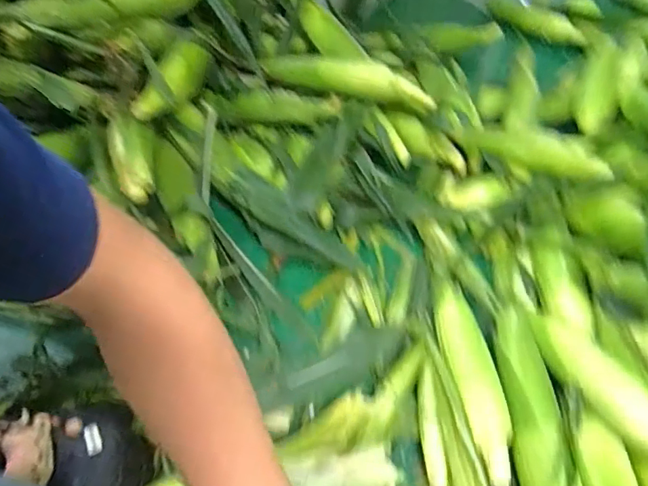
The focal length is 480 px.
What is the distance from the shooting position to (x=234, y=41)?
27.09 inches

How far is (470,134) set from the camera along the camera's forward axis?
68.5 centimetres

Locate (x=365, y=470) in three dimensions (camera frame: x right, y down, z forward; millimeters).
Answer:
(40, 217, 471)

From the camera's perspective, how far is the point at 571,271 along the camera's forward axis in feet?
1.95

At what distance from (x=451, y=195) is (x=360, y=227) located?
0.451 ft

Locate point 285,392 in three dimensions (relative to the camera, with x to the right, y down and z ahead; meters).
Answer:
(-0.040, 0.157, 0.520)

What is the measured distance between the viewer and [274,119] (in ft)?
2.32

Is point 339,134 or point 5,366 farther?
point 339,134

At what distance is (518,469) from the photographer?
18.83 inches

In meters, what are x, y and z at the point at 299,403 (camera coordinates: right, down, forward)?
(-0.025, 0.168, 0.515)

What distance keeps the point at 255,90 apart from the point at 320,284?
306mm

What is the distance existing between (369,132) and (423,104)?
0.301 feet

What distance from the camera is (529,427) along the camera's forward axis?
1.595 feet

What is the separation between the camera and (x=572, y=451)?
18.00 inches

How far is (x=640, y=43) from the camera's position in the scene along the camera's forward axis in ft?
2.97

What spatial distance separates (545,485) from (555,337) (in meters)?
0.15

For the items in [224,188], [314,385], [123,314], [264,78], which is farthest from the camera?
[264,78]

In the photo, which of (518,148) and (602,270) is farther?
(518,148)

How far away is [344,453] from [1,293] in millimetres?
342

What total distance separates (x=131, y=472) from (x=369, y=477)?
0.22 meters

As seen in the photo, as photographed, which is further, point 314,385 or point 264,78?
point 264,78

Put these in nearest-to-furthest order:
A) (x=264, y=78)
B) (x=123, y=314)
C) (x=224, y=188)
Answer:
(x=123, y=314)
(x=224, y=188)
(x=264, y=78)

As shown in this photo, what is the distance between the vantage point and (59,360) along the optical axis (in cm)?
54.7
